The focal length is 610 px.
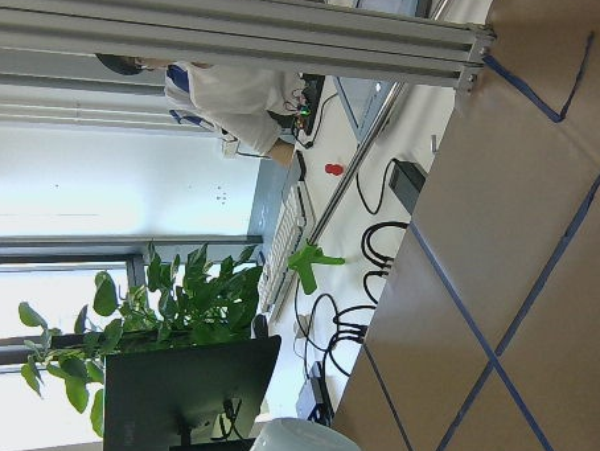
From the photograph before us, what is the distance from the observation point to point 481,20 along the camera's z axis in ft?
2.585

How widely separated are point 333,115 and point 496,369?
739mm

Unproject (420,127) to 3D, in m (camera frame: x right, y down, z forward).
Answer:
(0.183, -0.148, 0.931)

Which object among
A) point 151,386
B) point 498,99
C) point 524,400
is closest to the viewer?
point 524,400

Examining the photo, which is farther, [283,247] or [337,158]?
[283,247]

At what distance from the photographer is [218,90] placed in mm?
1665

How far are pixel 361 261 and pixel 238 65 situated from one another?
24.04 inches

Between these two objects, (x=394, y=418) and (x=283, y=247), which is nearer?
(x=394, y=418)

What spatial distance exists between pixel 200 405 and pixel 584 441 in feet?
2.774

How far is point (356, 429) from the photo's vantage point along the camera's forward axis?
3.229 feet

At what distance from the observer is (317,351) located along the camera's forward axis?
1.350 m

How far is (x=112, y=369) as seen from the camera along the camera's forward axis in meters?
1.066

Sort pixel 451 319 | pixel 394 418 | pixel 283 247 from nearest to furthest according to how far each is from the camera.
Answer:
pixel 451 319 < pixel 394 418 < pixel 283 247

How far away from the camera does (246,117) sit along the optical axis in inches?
68.27

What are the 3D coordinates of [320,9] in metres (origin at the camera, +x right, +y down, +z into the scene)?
(0.019, -0.198, 0.577)

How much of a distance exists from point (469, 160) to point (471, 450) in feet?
1.080

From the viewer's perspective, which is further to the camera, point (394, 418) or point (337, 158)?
point (337, 158)

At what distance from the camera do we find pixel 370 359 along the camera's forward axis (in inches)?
36.57

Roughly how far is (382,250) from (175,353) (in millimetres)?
405

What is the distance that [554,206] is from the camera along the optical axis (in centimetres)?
55.7

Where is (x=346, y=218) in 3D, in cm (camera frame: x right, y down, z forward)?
(9.1, -1.3, 119.3)

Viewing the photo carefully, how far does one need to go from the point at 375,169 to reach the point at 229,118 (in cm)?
76.3

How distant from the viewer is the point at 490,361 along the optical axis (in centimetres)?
64.7
